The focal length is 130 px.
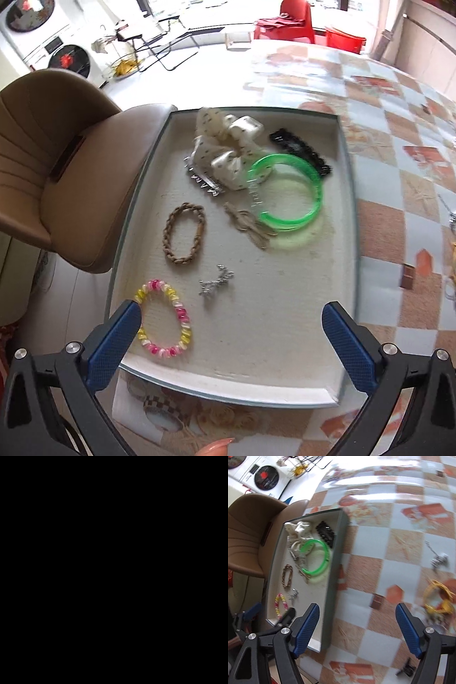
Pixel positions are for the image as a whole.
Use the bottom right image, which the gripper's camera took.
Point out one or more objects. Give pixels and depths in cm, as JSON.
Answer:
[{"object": "small silver trinket", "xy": [439, 560], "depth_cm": 16.3}, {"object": "checked orange-and-white patterned tabletop", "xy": [401, 560], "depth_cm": 19.8}, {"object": "yellow hair accessory", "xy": [439, 596], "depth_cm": 15.5}]

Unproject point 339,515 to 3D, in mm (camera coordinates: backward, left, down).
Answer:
(-256, 7, -119)

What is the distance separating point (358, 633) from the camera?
20.9 centimetres

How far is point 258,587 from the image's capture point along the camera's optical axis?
1168 millimetres

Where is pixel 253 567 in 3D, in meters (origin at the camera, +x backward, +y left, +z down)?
(-0.648, 0.555, -0.019)

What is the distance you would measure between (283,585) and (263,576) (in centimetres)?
47.3

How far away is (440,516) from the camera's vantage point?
0.563ft

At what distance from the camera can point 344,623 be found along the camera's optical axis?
0.225m

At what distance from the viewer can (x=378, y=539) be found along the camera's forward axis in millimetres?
226

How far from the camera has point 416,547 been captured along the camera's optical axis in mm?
188

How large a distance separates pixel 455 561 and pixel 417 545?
7.8 centimetres

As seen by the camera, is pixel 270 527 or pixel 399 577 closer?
pixel 399 577

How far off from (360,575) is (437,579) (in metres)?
0.136

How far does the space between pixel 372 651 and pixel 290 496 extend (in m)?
2.113

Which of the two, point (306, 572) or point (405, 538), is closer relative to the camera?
point (405, 538)

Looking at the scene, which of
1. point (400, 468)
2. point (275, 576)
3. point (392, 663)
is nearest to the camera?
point (392, 663)

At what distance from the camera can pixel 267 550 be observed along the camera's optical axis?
2.167 ft

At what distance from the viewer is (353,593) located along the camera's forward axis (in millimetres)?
228
